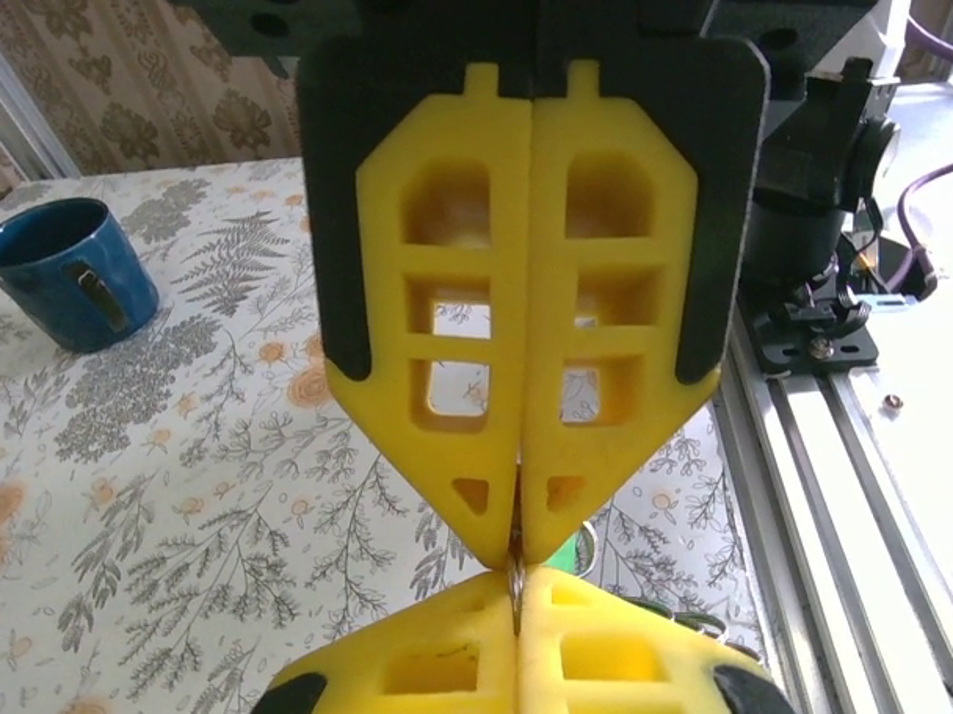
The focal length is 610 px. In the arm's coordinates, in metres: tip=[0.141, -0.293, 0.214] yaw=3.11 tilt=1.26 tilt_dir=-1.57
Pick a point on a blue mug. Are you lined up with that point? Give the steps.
Blue mug: at (74, 274)
Going straight down, the gripper lands at: (518, 599)
Error right in the image: about -0.313 m
Error up in the image: about 0.303 m
Image right, in the arm's axes = (cos(yaw), sin(yaw)) = (cos(3.11), sin(3.11)) = (-1.000, 0.032)
Image up, in the arm's axes = (-sin(yaw), cos(yaw)) = (-0.032, -1.000)
Move = error right * image right + error up * image up = -0.313 * (-1.000, 0.032) + 0.303 * (-0.032, -1.000) = (0.303, -0.313) m
New position = tip + move = (0.141, -0.293) + (0.303, -0.313) = (0.444, -0.606) m
Distance to move = sqrt(0.303^2 + (-0.313)^2) = 0.436 m
Lined up (within 0.02 m)? 0.436 >= 0.02, so no
